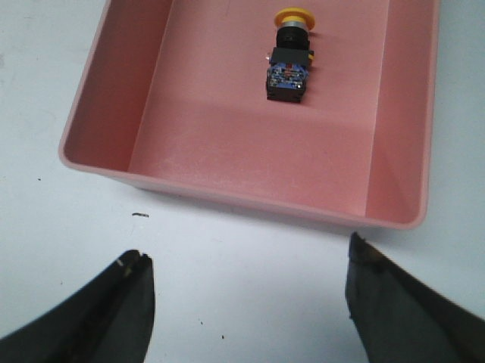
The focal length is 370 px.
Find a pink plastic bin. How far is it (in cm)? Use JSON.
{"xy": [172, 116], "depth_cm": 35.8}
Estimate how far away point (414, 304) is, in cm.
7.8
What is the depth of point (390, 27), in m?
0.356
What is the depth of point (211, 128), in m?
0.354
